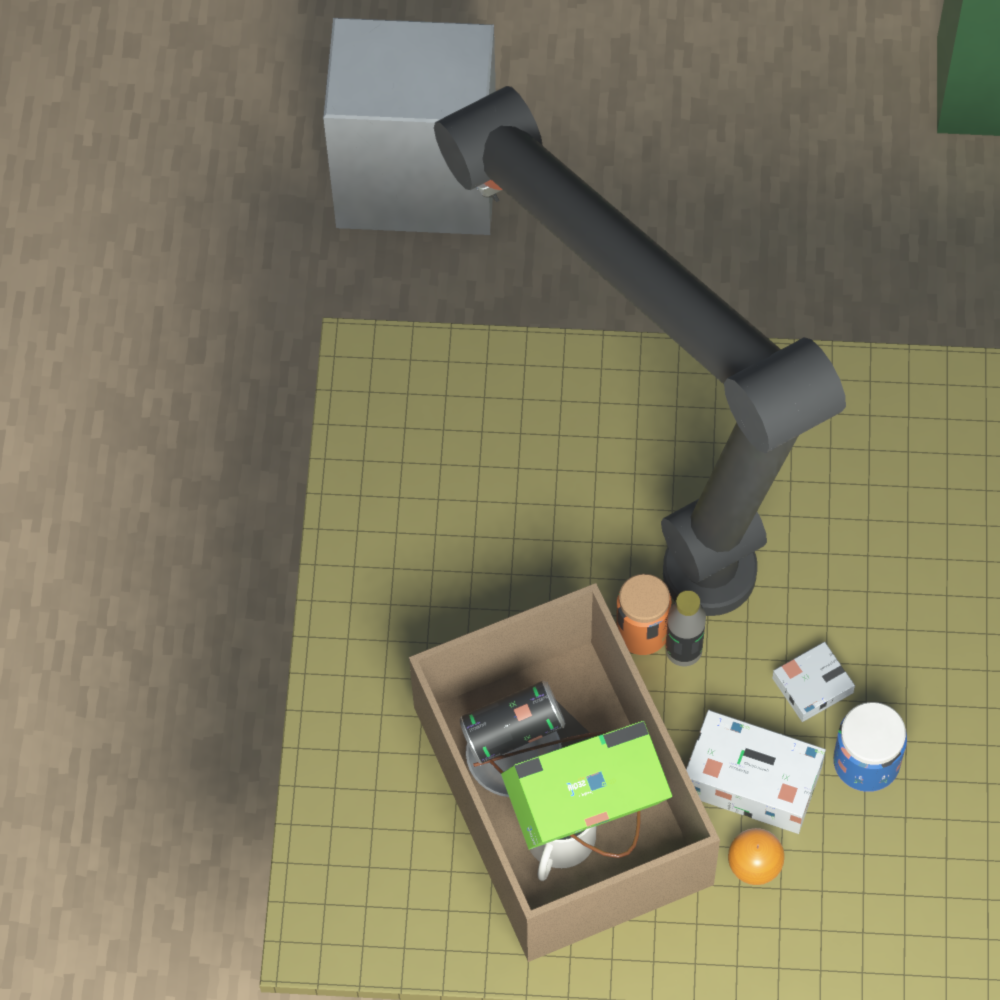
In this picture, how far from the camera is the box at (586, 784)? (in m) approx. 4.1 m
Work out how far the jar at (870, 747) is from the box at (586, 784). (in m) approx. 0.4 m
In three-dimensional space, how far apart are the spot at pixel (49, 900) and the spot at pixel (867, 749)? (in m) approx. 1.5 m
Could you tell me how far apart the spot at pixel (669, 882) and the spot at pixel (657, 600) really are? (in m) approx. 0.4 m
